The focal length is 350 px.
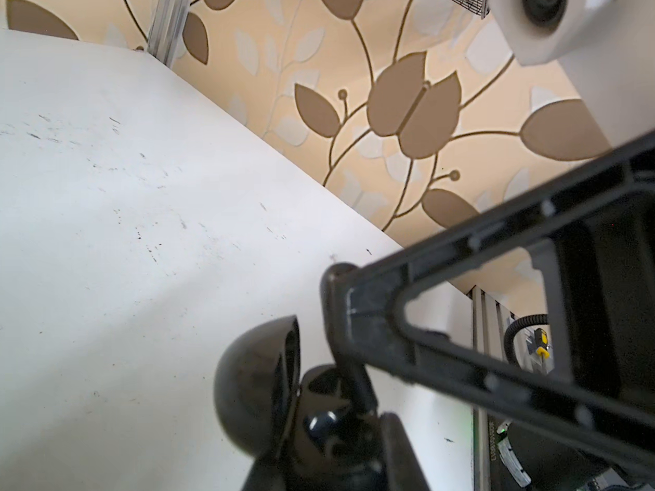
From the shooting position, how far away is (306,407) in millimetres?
84

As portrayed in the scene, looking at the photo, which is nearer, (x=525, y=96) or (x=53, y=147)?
(x=53, y=147)

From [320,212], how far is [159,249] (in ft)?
0.820

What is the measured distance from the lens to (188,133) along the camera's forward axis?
1.598ft

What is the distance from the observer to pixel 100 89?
17.94 inches

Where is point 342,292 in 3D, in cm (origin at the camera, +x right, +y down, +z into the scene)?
(0.3, 0.9, 7.4)

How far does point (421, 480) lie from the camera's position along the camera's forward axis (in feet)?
0.233

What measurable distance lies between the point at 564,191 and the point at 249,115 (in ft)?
2.217

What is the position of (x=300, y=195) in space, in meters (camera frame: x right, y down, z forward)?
(-0.040, -0.071, 0.518)

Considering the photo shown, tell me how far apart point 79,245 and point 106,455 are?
15.1 centimetres

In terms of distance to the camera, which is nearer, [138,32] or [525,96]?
[525,96]

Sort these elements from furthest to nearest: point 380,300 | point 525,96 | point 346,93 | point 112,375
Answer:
point 346,93, point 525,96, point 112,375, point 380,300

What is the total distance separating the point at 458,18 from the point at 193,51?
1.609 ft

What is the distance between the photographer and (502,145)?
1.728 feet

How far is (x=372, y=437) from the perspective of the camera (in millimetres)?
77

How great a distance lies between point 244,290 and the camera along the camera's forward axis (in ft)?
1.048

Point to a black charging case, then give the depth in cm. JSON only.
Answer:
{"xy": [257, 393], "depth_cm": 7.9}

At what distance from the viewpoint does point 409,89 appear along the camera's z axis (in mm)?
553
